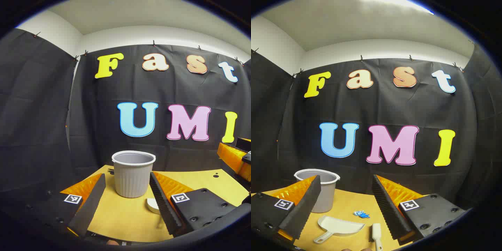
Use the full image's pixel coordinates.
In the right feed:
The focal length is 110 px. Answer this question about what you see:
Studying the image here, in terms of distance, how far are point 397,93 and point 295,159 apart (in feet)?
3.651

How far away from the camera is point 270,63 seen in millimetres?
560

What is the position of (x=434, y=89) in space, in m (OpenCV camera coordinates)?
(0.569, -0.370, 0.885)

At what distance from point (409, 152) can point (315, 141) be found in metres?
0.738

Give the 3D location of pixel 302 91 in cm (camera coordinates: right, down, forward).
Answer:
(-74.9, -42.2, 92.3)

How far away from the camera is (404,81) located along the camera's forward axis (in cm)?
92.1

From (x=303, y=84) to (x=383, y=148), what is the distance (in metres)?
1.089

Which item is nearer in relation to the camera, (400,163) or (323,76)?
(400,163)

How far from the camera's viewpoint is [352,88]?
3.036ft

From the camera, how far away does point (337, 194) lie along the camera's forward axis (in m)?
0.640

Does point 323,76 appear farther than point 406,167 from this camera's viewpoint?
Yes

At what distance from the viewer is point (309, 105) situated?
34.66 inches

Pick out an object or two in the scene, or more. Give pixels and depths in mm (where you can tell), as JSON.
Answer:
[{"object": "grey ribbed garbage bin", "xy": [326, 197], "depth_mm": 398}, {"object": "small white broom", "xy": [376, 234]}, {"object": "white dustpan", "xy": [339, 227]}, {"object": "wooden desktop", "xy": [348, 209], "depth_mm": 470}]

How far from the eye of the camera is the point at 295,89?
0.921 meters

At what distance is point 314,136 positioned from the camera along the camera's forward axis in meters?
0.808

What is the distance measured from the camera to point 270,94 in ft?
2.098

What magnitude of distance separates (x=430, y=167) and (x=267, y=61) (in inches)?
71.83
